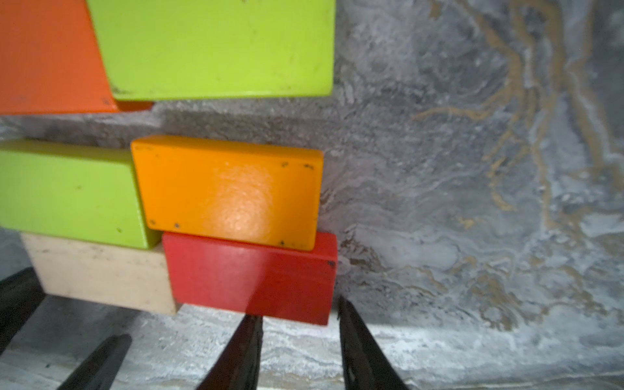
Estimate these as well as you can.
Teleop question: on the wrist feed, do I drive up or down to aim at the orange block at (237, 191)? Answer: Up.
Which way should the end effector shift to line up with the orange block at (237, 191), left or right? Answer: Left.
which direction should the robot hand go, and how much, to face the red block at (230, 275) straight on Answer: 0.025 m to the left / 0.030 m up.
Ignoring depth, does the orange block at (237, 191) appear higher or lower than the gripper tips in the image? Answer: Higher.
